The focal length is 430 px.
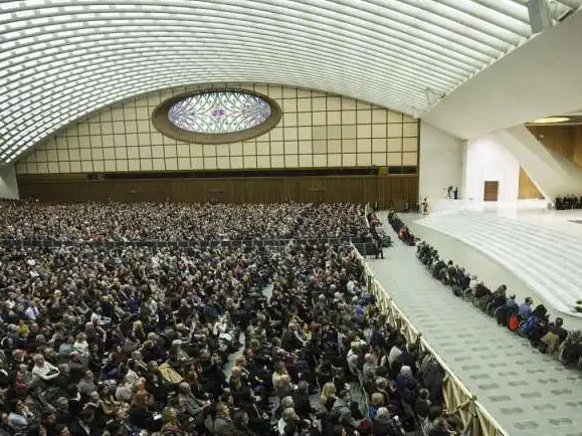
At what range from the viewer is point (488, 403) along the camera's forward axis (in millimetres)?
6076

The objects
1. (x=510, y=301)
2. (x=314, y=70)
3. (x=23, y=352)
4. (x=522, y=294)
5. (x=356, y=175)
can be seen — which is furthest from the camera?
(x=356, y=175)

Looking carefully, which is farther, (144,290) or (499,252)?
(499,252)

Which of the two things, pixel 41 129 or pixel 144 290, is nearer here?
pixel 144 290

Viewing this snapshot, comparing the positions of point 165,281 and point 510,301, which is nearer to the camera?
point 510,301

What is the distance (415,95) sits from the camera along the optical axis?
2527 centimetres

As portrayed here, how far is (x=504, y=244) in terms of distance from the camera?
1611cm

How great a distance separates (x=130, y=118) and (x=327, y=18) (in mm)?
25945

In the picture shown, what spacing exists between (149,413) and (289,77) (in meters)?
28.8

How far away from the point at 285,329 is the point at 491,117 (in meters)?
17.5

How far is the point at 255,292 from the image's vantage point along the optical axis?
10.9 m

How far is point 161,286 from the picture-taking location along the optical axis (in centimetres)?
1205

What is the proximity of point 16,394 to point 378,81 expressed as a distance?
23.3 meters

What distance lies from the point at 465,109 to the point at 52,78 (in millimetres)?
25901

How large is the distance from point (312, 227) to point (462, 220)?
866 centimetres

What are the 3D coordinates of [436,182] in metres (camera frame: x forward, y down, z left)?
(33.75, -2.83, -11.67)

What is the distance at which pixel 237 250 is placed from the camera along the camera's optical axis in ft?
52.9

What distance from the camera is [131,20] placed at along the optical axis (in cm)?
2150

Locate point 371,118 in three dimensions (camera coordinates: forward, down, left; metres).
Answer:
(34.03, -7.86, -6.41)

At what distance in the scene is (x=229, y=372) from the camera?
303 inches

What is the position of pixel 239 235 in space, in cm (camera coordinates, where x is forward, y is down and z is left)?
(1912, 79, 219)

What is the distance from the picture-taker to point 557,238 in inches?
595

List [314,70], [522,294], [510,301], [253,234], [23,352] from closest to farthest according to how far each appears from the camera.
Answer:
[23,352] → [510,301] → [522,294] → [253,234] → [314,70]
